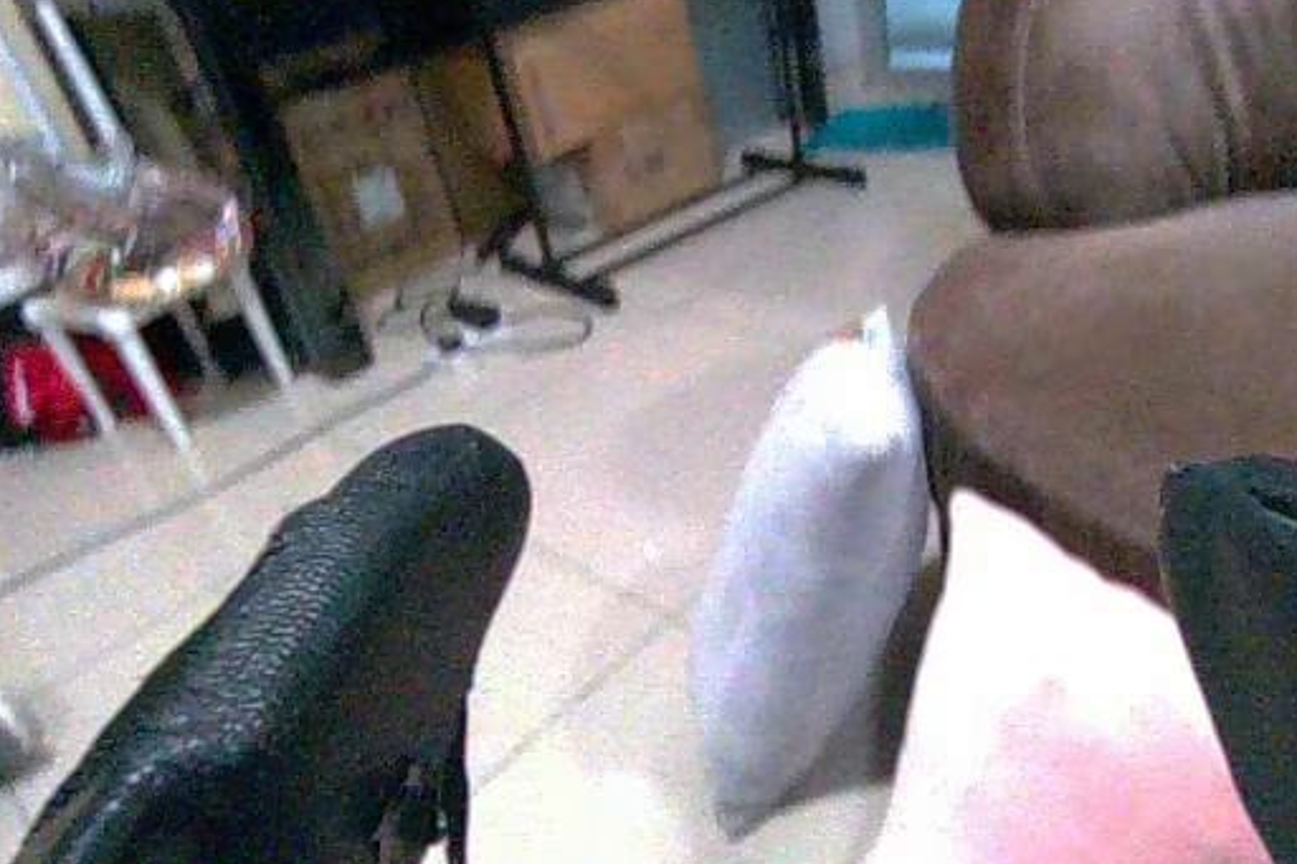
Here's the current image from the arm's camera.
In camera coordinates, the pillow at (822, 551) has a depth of 79.2 centimetres.
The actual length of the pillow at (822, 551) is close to 46.0 centimetres.
